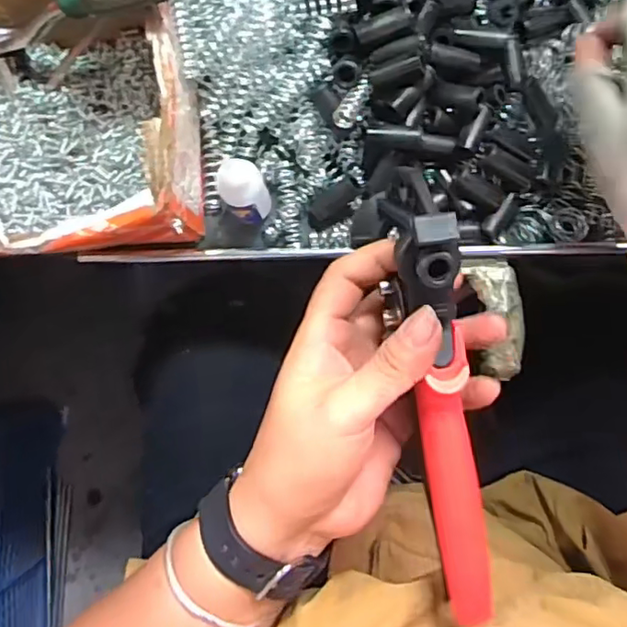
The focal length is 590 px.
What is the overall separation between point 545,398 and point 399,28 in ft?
1.322

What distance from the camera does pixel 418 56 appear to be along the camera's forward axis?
1.081 ft

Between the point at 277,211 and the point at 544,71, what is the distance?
0.192 metres

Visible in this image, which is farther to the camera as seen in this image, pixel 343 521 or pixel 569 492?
pixel 569 492

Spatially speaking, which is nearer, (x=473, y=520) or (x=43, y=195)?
(x=473, y=520)

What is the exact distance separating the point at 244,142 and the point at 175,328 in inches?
7.48

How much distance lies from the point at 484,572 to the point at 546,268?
1.203 ft

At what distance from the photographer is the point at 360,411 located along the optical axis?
0.251 metres

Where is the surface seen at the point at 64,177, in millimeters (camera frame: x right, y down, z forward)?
(-146, -81, 369)

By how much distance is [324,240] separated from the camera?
372 millimetres

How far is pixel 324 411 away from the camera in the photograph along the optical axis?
25.1 cm

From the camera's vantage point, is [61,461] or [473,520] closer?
[473,520]

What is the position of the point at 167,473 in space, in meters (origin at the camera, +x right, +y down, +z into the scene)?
(-0.114, 0.128, 0.500)

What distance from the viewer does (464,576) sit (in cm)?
27.3

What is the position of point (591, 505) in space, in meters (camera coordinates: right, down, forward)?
(0.229, 0.158, 0.474)

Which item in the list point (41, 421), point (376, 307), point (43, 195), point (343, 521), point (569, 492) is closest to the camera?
point (343, 521)

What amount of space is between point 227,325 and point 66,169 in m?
0.179

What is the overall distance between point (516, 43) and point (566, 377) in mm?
341

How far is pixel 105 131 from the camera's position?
0.381 meters

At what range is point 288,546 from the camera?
27.6 cm

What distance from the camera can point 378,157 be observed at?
369 millimetres

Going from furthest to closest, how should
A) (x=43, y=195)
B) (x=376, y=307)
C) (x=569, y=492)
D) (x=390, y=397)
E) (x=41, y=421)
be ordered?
(x=41, y=421)
(x=569, y=492)
(x=43, y=195)
(x=376, y=307)
(x=390, y=397)

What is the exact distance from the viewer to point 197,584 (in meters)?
0.290
